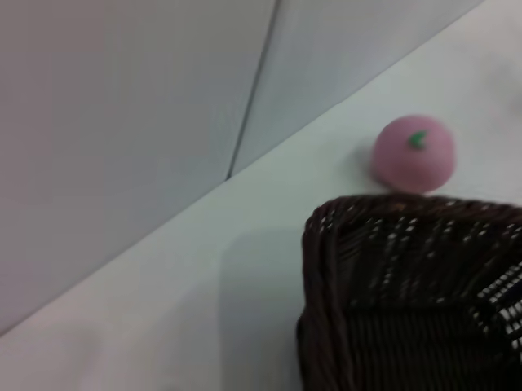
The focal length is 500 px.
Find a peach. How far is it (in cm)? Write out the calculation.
Pixel: (414, 153)
Edges: (373, 148), (455, 159)
Size in pixels = √((455 − 373)² + (159 − 148)²) = 83 px
True size ≈ 6.6 cm
Distance from the camera = focal length × true size ÷ size in pixels = 500 × 6.6 ÷ 83 = 39.8 cm
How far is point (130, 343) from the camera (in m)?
0.318
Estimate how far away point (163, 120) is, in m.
0.272
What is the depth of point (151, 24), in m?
0.214
